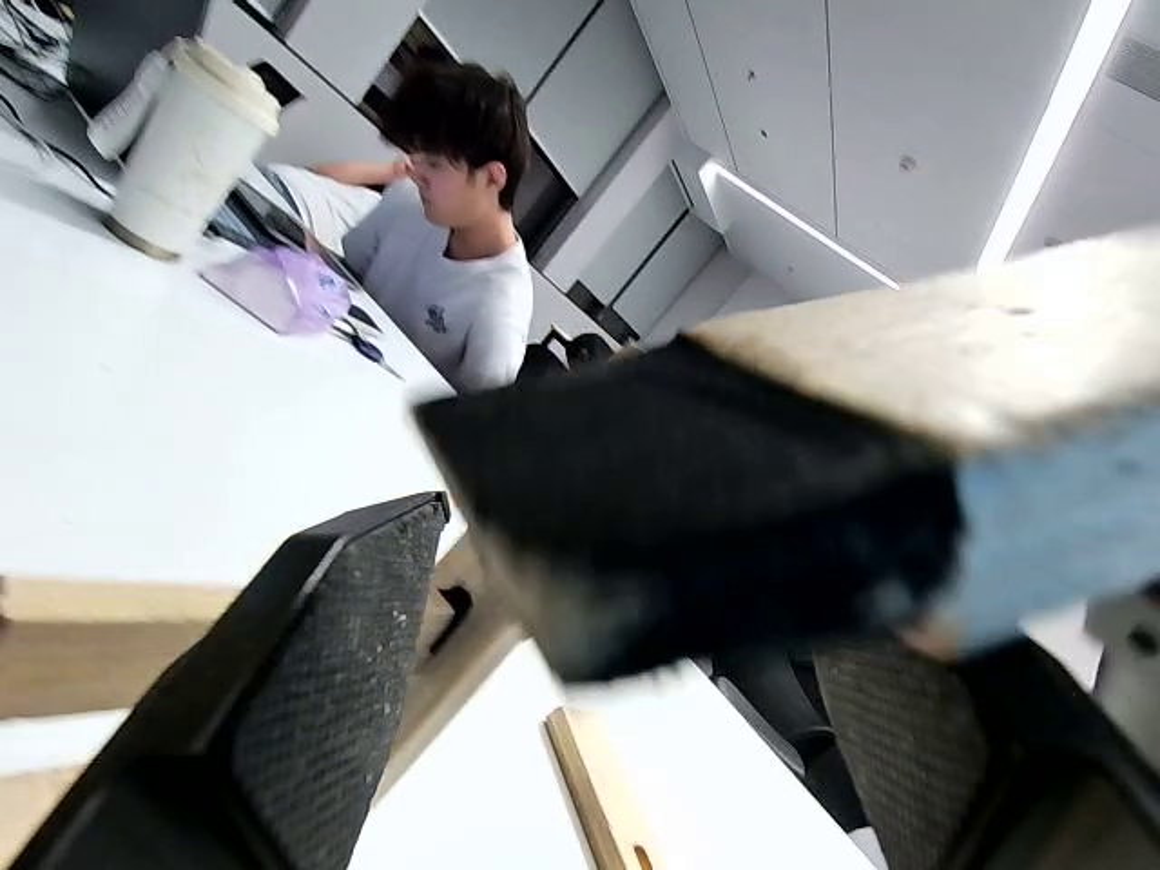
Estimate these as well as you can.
Need to know how long the paper cup is before moving on. (Unit: cm) Digits only. 18.5
How far away does the paper cup sit from the point where this was shot in cm? Digits only. 46.5
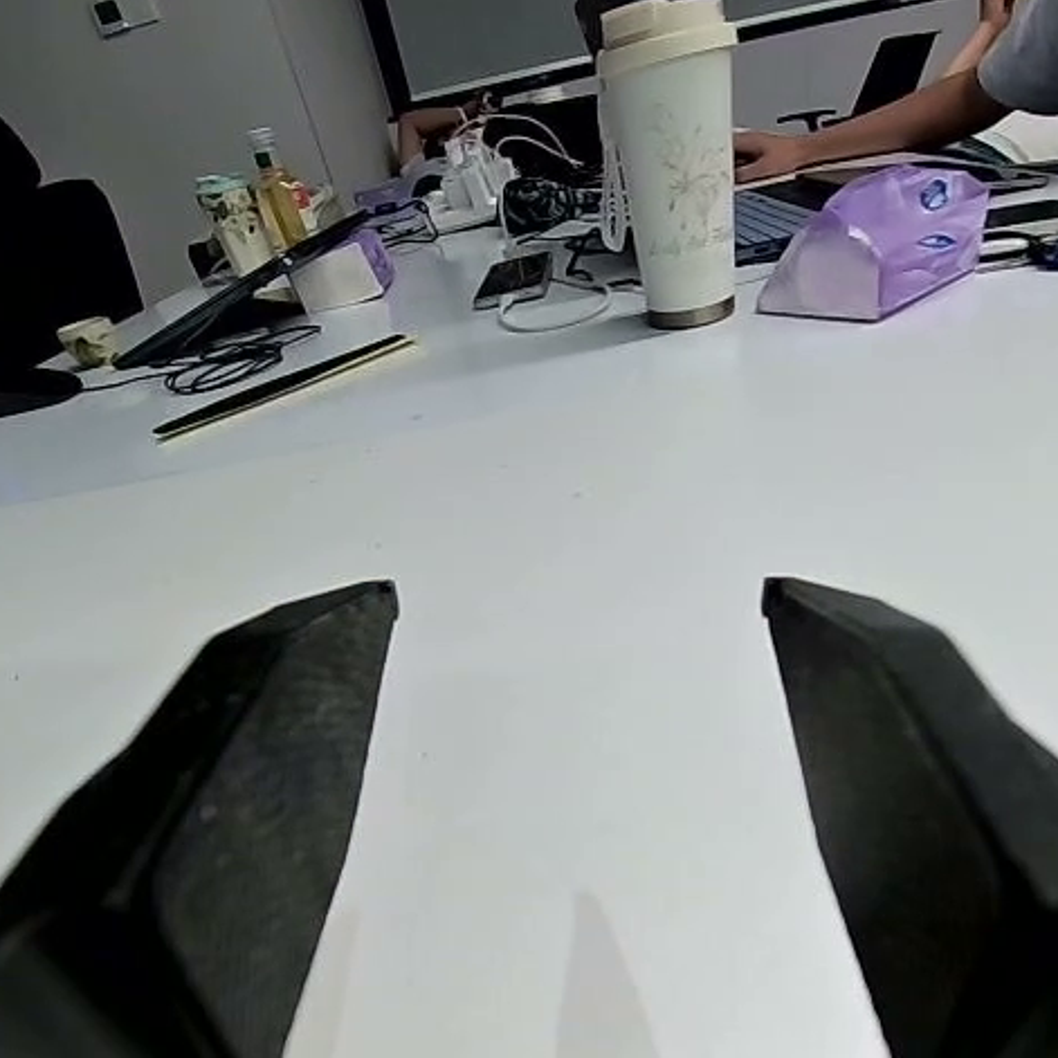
How far away does the purple case sit from the point where this was shot in cm? Digits only. 40.5
